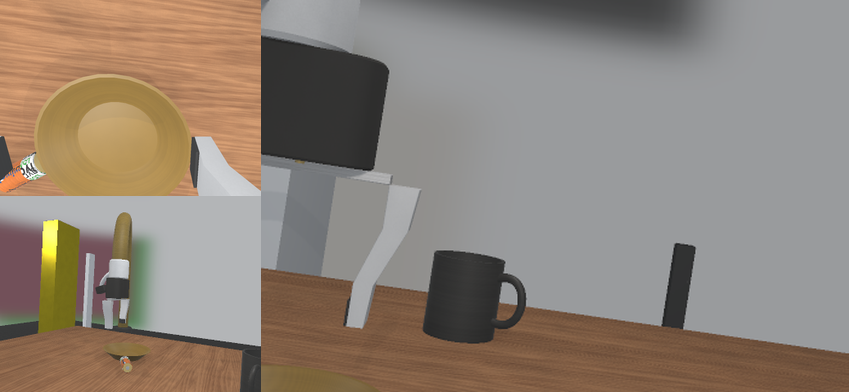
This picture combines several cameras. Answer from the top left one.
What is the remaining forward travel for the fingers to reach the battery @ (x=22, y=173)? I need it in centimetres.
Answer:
6.4 centimetres
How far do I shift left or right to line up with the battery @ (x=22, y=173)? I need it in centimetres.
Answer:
10.1 centimetres to the left
